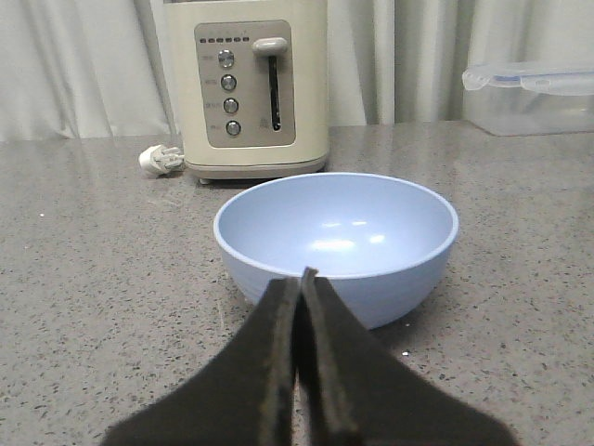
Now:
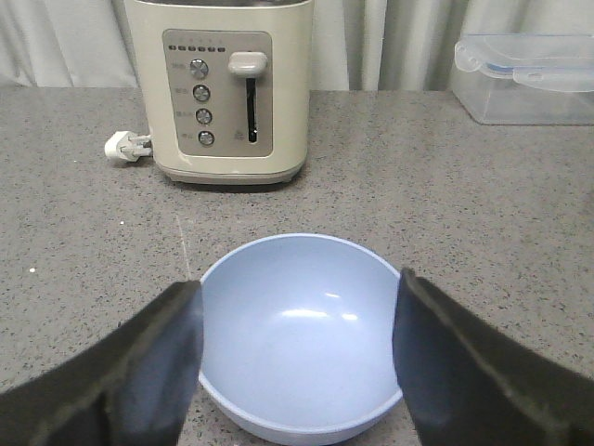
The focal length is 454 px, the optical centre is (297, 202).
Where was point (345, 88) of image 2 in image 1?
[363, 123]
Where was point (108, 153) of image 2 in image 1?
[142, 163]
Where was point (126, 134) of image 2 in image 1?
[159, 147]
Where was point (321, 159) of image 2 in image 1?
[343, 165]
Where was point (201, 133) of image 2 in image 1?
[229, 123]
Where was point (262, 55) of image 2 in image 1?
[282, 39]
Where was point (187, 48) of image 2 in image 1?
[215, 40]
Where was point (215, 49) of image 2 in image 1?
[240, 39]
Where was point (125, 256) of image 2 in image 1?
[155, 231]
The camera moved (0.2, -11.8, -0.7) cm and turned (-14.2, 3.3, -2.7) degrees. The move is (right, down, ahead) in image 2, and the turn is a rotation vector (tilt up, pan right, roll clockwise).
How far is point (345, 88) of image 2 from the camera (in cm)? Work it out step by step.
Same point in image 1: (363, 123)
Lens distortion: small
With the camera's turn undone = (363, 123) rotated by (14.2, -3.3, 2.7) degrees = (347, 3)
Disparity in y = 3 − 88 = -85 px
Pixels from centre = 3 − 202 = -199 px
Depth = (focal length × move down − pixels from centre × move ahead) ÷ disparity = (454 × (-11.8) − (-199) × (-0.7)) ÷ (-85) = (-5357.2 − 139.3) ÷ (-85) = -5496.5 ÷ (-85) = 64.7 cm
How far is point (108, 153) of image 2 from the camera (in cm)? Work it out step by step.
Same point in image 1: (142, 163)
Lens distortion: small
With the camera's turn undone = (142, 163) rotated by (14.2, -3.3, 2.7) degrees = (107, 34)
Disparity in y = 34 − 153 = -119 px
Pixels from centre = 34 − 202 = -168 px
Depth = (focal length × move down − pixels from centre × move ahead) ÷ disparity = (454 × (-11.8) − (-168) × (-0.7)) ÷ (-119) = (-5357.2 − 117.6) ÷ (-119) = -5474.8 ÷ (-119) = 46.0 cm
